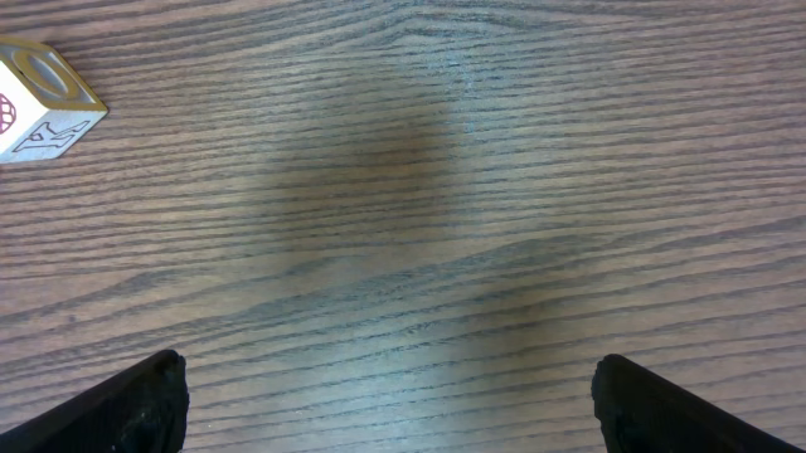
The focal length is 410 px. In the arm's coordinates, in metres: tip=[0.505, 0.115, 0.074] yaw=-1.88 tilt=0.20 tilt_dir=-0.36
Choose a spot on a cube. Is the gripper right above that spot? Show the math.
Cube: at (52, 107)
Going straight down, the gripper lands at: (398, 268)
Gap right in the picture ≈ -0.112 m
Gap up in the picture ≈ 0.062 m
Picture right, in the arm's axes = (cos(yaw), sin(yaw)) = (cos(-1.88), sin(-1.88)) = (-0.304, -0.953)
Picture up, in the arm's axes = (-sin(yaw), cos(yaw)) = (0.953, -0.304)
Move = gap right × picture right + gap up × picture up = -0.112 × (-0.304, -0.953) + 0.062 × (0.953, -0.304) = (0.093, 0.088) m
Target = tip + move = (0.505, 0.115) + (0.093, 0.088) = (0.598, 0.203) m
Distance to move = √(0.093² + 0.088²) = 0.128 m
Lined up (within 0.02 m)? 0.128 ≥ 0.02, so no
